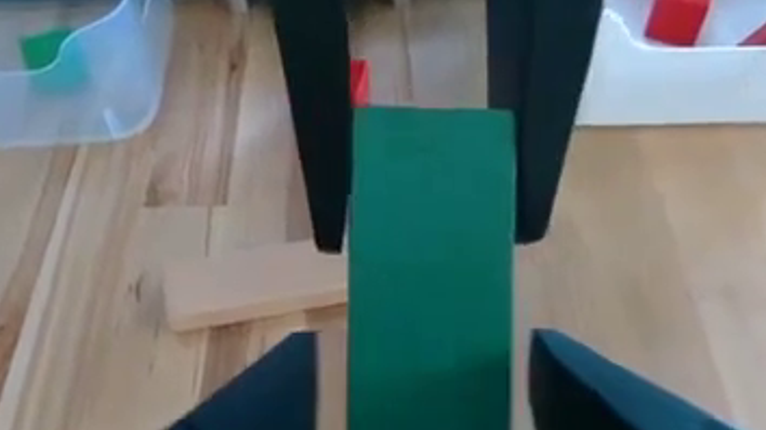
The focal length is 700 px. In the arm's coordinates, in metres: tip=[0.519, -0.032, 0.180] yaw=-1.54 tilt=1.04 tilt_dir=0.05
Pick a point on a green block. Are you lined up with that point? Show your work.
Green block: pixel (429, 348)
Where the gripper would land, going straight down: (432, 359)
Offset right in the image ≈ -0.001 m
Offset up in the image ≈ -0.003 m
Image right, in the arm's axes = (cos(yaw), sin(yaw)) = (cos(-1.54), sin(-1.54)) = (0.031, -1.000)
Image up, in the arm's axes = (-sin(yaw), cos(yaw)) = (1.000, 0.031)
Move = offset right × image right + offset up × image up = -0.001 × (0.031, -1.000) + (-0.003) × (1.000, 0.031) = (-0.003, 0.001) m
Target = tip + move = (0.519, -0.032) + (-0.003, 0.001) = (0.516, -0.031) m
Length of the move = √((-0.003)² + 0.001²) = 0.003 m
Lined up (within 0.02 m)? 0.003 < 0.02, so yes
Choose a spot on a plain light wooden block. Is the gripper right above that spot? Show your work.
Plain light wooden block: pixel (275, 279)
Where the gripper would land, going straight down: (432, 359)
Offset right in the image ≈ -0.058 m
Offset up in the image ≈ 0.136 m
Image right, in the arm's axes = (cos(yaw), sin(yaw)) = (cos(-1.54), sin(-1.54)) = (0.031, -1.000)
Image up, in the arm's axes = (-sin(yaw), cos(yaw)) = (1.000, 0.031)
Move = offset right × image right + offset up × image up = -0.058 × (0.031, -1.000) + 0.136 × (1.000, 0.031) = (0.134, 0.062) m
Target = tip + move = (0.519, -0.032) + (0.134, 0.062) = (0.653, 0.030) m
Length of the move = √(0.134² + 0.062²) = 0.148 m
Lined up (within 0.02 m)? 0.148 ≥ 0.02, so no
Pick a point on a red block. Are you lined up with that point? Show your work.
Red block: pixel (680, 9)
Where the gripper would land, going straight down: (432, 359)
Offset right in the image ≈ 0.170 m
Offset up in the image ≈ 0.309 m
Image right, in the arm's axes = (cos(yaw), sin(yaw)) = (cos(-1.54), sin(-1.54)) = (0.031, -1.000)
Image up, in the arm's axes = (-sin(yaw), cos(yaw)) = (1.000, 0.031)
Move = offset right × image right + offset up × image up = 0.170 × (0.031, -1.000) + 0.309 × (1.000, 0.031) = (0.314, -0.160) m
Target = tip + move = (0.519, -0.032) + (0.314, -0.160) = (0.833, -0.192) m
Length of the move = √(0.314² + (-0.160)²) = 0.352 m
Lined up (within 0.02 m)? 0.352 ≥ 0.02, so no
